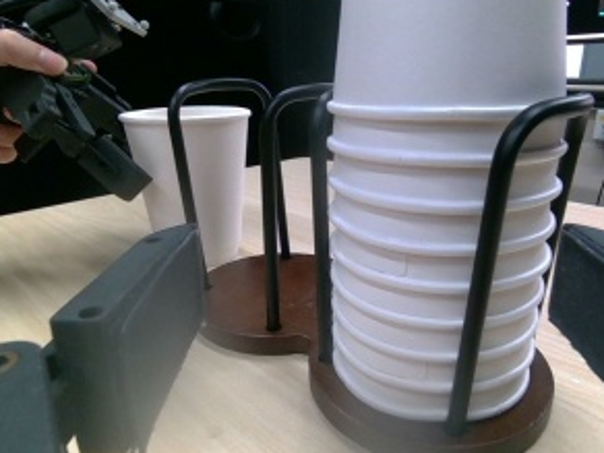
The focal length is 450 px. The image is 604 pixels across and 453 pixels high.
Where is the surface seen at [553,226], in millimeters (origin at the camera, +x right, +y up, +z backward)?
(91, 0, -155)

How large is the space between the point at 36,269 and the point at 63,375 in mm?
313

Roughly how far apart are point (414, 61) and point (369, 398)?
0.122 m

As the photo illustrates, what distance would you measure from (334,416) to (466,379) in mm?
57

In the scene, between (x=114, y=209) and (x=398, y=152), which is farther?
(x=114, y=209)

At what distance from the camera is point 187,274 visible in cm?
9.7

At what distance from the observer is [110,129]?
1.167 ft

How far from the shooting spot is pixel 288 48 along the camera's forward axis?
1.477 metres

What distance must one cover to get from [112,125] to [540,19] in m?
0.315

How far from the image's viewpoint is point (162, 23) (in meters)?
1.287

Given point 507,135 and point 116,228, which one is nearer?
point 507,135

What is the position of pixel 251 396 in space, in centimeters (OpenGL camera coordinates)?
(-2.2, -7.4, -20.0)

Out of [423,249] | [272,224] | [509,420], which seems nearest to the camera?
[423,249]

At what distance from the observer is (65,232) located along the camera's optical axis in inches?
16.37

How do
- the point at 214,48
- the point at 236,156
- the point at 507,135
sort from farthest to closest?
1. the point at 214,48
2. the point at 236,156
3. the point at 507,135

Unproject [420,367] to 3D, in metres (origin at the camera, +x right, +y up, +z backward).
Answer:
(0.042, -0.050, -0.156)

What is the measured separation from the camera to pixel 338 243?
0.566 ft

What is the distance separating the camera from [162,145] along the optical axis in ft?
0.958

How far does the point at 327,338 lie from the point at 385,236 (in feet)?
0.233

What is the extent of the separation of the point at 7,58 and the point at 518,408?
32.5cm

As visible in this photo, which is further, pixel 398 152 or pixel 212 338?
pixel 212 338

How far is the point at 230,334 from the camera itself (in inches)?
8.98

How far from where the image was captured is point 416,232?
14.1 centimetres
